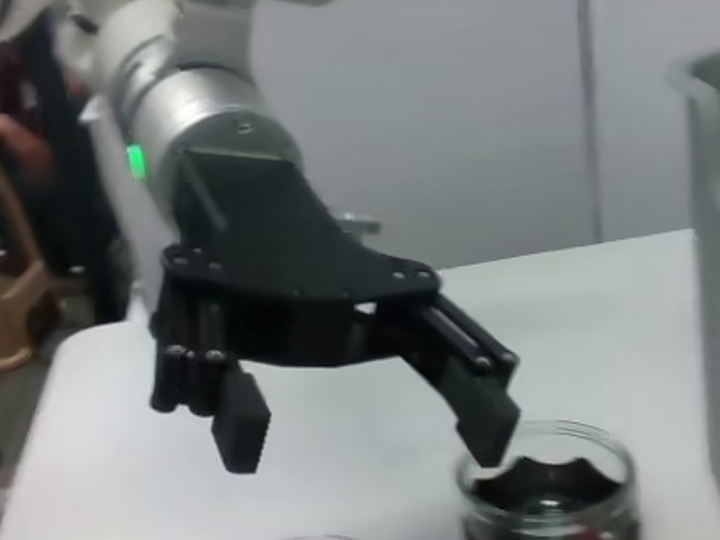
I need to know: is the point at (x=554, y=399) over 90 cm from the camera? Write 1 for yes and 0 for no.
0
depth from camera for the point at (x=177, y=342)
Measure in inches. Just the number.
13.4
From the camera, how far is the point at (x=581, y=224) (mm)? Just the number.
877
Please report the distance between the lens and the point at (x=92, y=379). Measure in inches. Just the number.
27.4
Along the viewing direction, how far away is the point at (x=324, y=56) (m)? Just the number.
0.815
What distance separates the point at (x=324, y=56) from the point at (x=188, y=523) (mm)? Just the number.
405
